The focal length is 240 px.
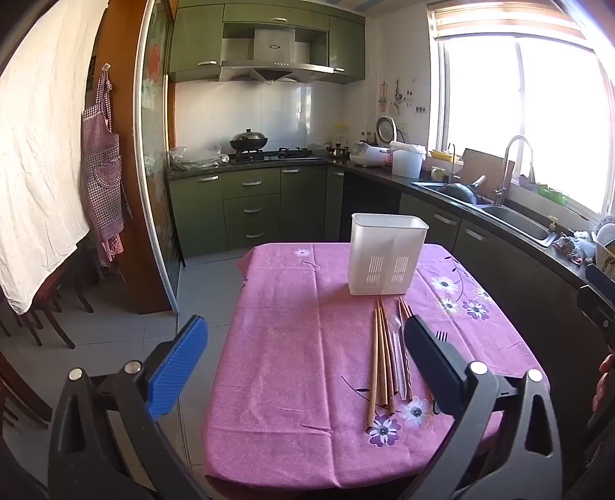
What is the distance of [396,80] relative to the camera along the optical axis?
1523 mm

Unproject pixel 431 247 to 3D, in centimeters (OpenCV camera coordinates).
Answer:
(40.0, -1.4, 67.3)

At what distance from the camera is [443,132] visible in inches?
56.45

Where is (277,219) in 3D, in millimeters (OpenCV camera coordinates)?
(-228, -279, 1964)

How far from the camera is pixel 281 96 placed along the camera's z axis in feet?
6.422

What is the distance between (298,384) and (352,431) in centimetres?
10.3

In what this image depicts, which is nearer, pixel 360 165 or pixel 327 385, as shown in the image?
pixel 327 385

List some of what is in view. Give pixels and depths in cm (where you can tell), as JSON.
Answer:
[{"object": "white slotted utensil holder", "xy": [388, 256], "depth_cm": 42.7}, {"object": "stove", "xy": [268, 154], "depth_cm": 197.4}, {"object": "pink flowered cloth", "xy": [288, 346], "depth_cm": 35.9}, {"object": "clear plastic utensil", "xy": [397, 354]}]

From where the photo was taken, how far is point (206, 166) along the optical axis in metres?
1.616

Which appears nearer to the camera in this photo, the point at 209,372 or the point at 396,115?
the point at 209,372

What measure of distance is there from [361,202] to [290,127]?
3.975 feet

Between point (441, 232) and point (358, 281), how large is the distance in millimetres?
747

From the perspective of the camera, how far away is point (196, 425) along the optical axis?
2.429 feet

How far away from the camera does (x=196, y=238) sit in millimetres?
1779

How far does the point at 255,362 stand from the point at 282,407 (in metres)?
0.089

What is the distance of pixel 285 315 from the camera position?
42.4 centimetres

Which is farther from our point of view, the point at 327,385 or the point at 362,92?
the point at 362,92

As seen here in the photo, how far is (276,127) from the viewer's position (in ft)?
6.856
